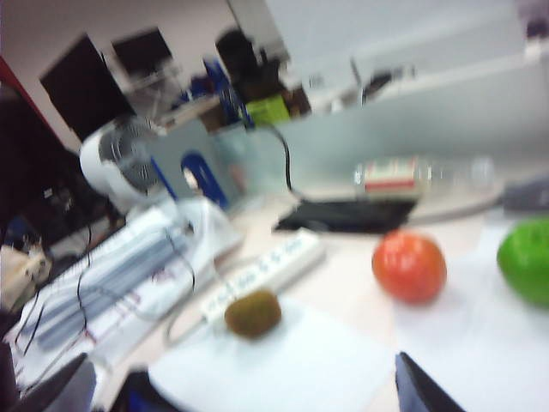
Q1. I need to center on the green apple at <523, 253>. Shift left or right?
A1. right

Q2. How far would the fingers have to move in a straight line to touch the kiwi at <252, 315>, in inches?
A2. 15.4

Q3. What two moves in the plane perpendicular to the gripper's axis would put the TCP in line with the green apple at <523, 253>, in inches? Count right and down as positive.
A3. 8.3, 5.0

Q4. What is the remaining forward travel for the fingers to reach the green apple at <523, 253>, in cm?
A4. 20.4

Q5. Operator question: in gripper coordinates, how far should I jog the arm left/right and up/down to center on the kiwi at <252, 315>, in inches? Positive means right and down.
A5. -1.2, 11.1

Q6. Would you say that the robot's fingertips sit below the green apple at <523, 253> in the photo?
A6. yes

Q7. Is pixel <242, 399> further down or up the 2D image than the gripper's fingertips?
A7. down

